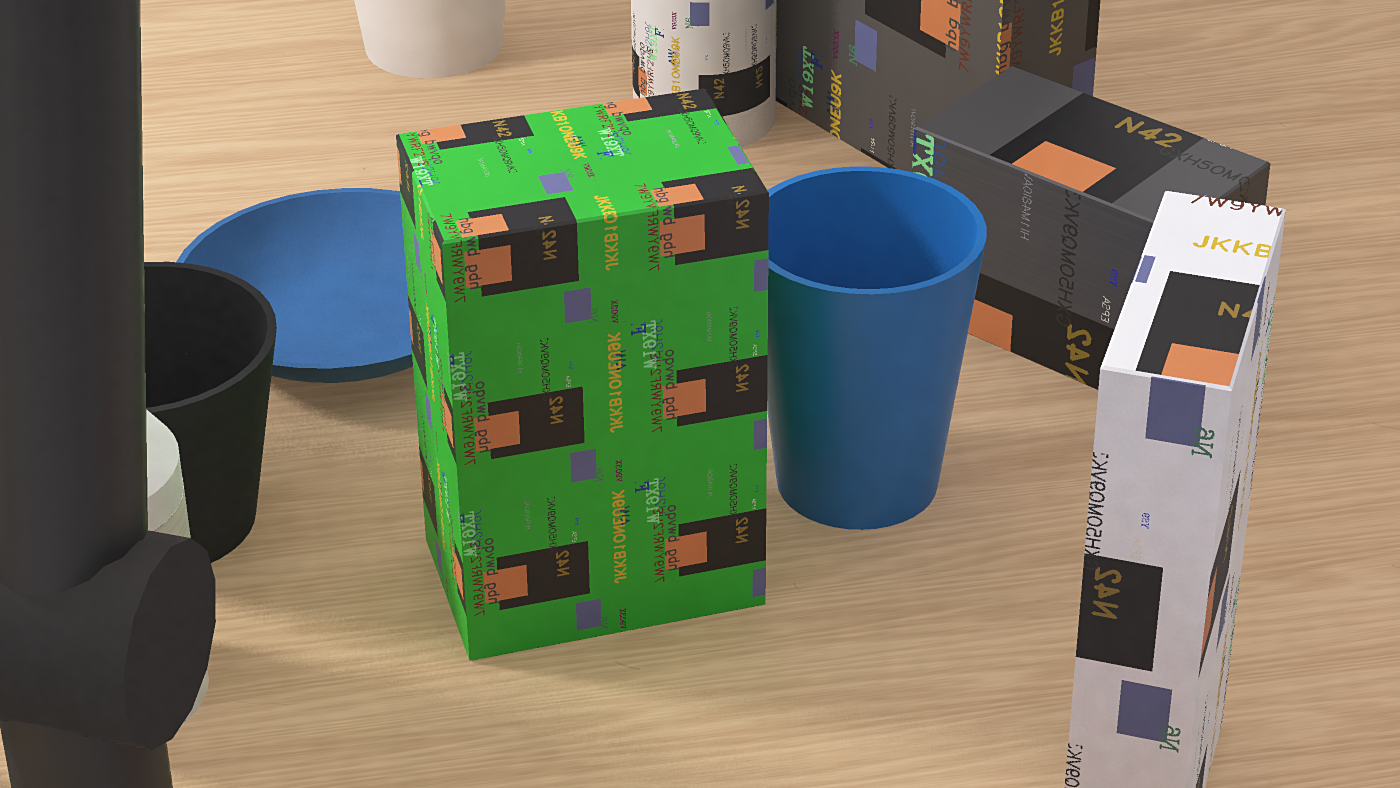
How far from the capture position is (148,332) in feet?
3.359

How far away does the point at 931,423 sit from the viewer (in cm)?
99.5

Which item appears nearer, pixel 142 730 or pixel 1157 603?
pixel 142 730

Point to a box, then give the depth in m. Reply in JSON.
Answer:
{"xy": [1172, 496], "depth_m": 0.776}

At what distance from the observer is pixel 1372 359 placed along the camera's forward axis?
1.098 meters

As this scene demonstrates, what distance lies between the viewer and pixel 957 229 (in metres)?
0.998

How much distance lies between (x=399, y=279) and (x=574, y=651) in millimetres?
229

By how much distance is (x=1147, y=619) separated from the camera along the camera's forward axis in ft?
2.626

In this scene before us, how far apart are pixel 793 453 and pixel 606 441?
0.101m

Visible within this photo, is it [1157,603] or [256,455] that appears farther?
[256,455]

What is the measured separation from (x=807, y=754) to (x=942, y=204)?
0.653 ft

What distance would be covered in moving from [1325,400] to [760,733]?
27.4cm

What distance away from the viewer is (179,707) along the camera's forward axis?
74.9 centimetres

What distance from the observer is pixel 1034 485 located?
3.396 ft

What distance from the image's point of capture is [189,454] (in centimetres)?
96.2

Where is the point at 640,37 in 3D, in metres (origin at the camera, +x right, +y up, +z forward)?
(-0.024, 0.145, 1.212)

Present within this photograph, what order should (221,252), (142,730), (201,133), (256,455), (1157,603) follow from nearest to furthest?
(142,730)
(1157,603)
(256,455)
(221,252)
(201,133)

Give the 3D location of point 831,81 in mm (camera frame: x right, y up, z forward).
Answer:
(54, 128, 1222)
